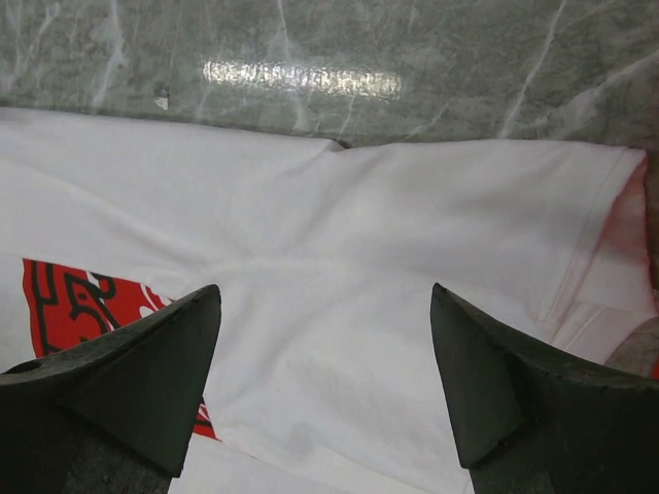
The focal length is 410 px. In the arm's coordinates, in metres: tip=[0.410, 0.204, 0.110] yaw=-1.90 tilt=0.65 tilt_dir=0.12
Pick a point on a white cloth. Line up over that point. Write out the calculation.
White cloth: at (325, 242)
Where the gripper would land: (379, 233)
Error right in the picture ≈ -0.031 m
Error up in the picture ≈ -0.008 m
Picture right, in the arm's axes = (cos(yaw), sin(yaw)) = (cos(-1.90), sin(-1.90)) = (-0.323, -0.946)
Picture up, in the arm's axes = (-sin(yaw), cos(yaw)) = (0.946, -0.323)
Move = error right · picture right + error up · picture up = -0.031 · (-0.323, -0.946) + (-0.008) · (0.946, -0.323) = (0.002, 0.032) m
New position = tip + move = (0.410, 0.204) + (0.002, 0.032) = (0.412, 0.236) m
Length of the move = √(0.002² + 0.032²) = 0.032 m
Lined up before moving (within 0.02 m)? 0.032 ≥ 0.02, so no
